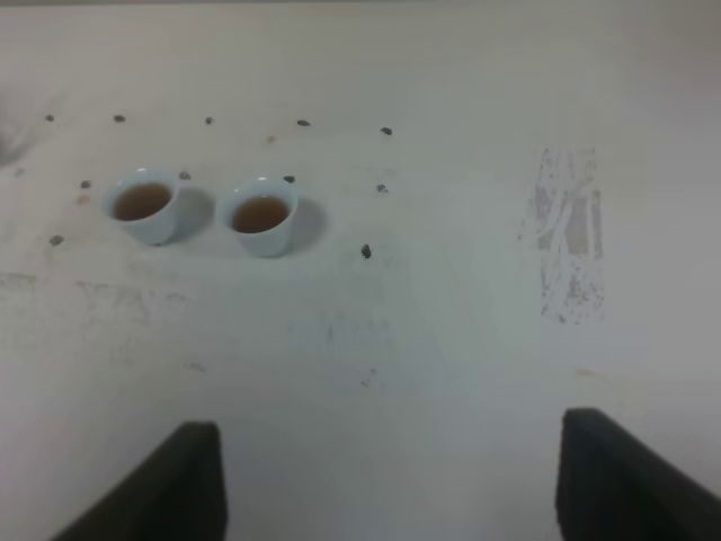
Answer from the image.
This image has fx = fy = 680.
1. distance camera the teacups located at (260, 219)
(Unit: centimeters) Just the number.
48.5
2. Say whether the arm needs to shift left or right to align with the teacups located at (260, 219).
left
